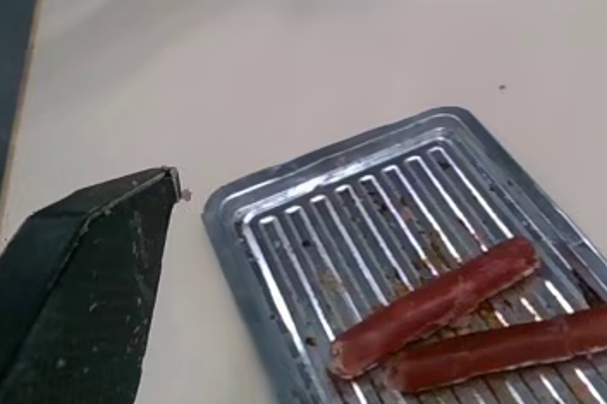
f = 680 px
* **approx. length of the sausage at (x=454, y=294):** 9 cm
